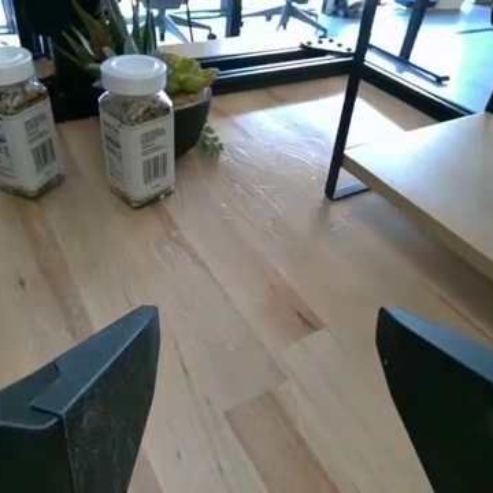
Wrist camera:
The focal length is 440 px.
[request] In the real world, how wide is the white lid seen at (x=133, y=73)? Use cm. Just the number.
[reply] 4.2
